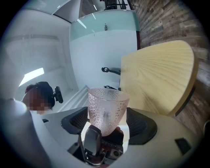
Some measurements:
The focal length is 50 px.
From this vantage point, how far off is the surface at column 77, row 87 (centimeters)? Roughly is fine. 228 cm.
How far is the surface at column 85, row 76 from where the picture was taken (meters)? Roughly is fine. 1.89 m.
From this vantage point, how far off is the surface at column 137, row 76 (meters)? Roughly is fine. 0.16 m.
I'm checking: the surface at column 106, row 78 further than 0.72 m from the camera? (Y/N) Y.
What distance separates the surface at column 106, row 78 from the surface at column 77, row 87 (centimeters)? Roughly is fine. 159 cm.
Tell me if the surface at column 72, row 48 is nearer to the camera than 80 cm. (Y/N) N.
